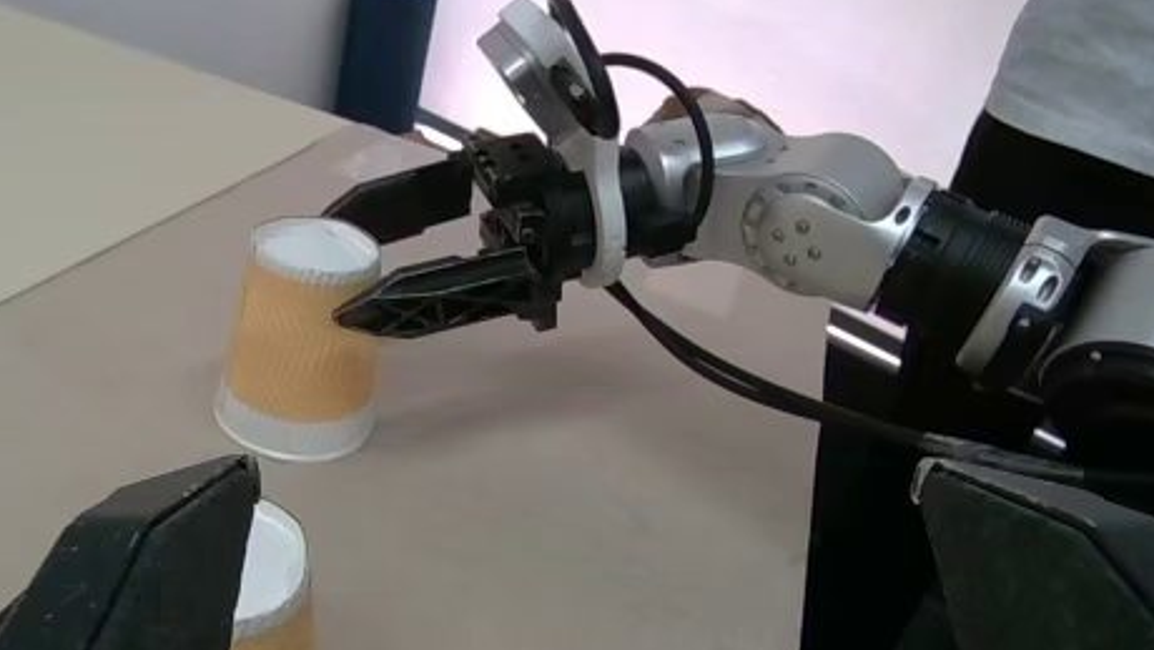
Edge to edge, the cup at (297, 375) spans 2.4 inches.
